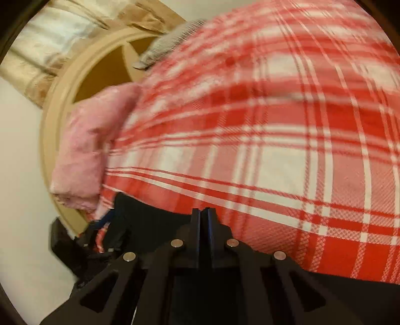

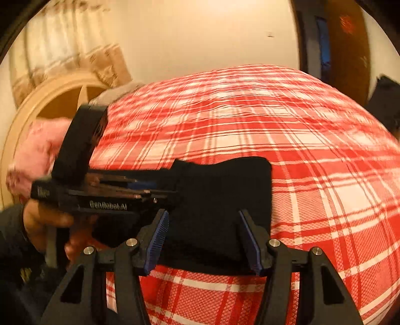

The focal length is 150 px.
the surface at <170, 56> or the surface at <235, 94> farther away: the surface at <170, 56>
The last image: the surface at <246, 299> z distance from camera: 8.4 centimeters
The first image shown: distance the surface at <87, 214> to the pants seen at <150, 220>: 54.6 centimeters
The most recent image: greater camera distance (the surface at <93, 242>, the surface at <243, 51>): the surface at <243, 51>
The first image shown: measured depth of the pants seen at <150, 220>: 19.2 centimeters
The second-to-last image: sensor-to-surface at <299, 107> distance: 12.4 centimeters
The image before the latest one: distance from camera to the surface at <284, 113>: 13.4 centimeters
